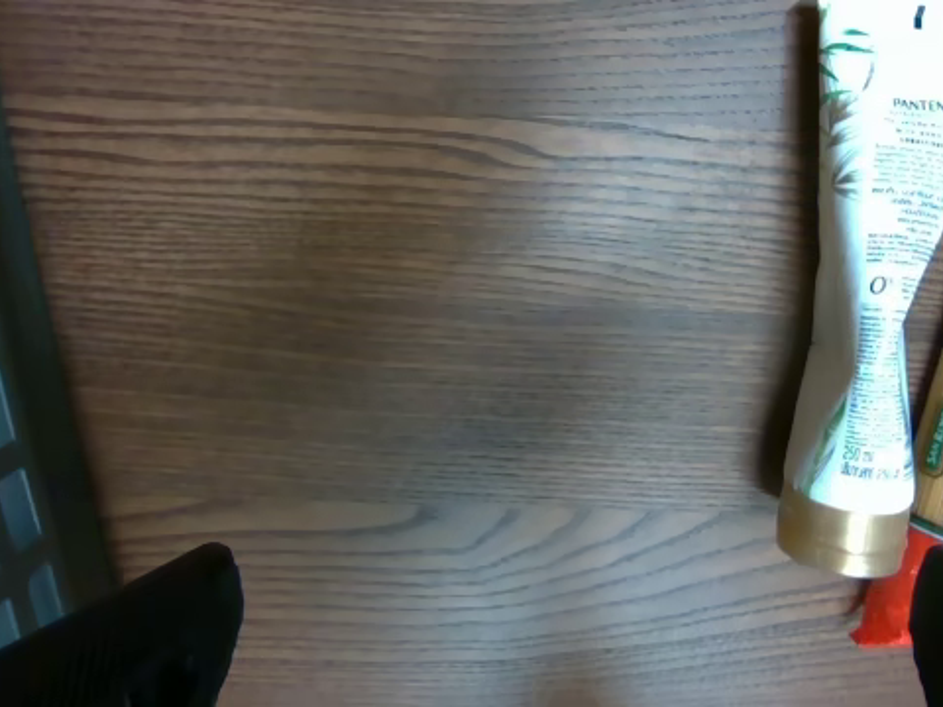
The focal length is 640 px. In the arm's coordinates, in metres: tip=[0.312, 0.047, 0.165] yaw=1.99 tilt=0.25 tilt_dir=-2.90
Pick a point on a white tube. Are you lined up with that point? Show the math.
White tube: pixel (914, 55)
Spot straight below the gripper: (546, 346)
Offset right in the picture ≈ 0.130 m
Offset up in the picture ≈ 0.111 m
Picture right, in the arm's axes = (cos(yaw), sin(yaw)) = (cos(1.99), sin(1.99)) = (-0.407, 0.913)
Picture up, in the arm's axes = (-sin(yaw), cos(yaw)) = (-0.913, -0.407)
Move = offset right * picture right + offset up * picture up = 0.130 * (-0.407, 0.913) + 0.111 * (-0.913, -0.407) = (-0.154, 0.074) m
Goal = tip + move = (0.312, 0.047) + (-0.154, 0.074) = (0.158, 0.121) m
Distance to move = sqrt((-0.154)^2 + 0.074^2) = 0.171 m
Lined up (within 0.02 m)? 0.171 >= 0.02, so no
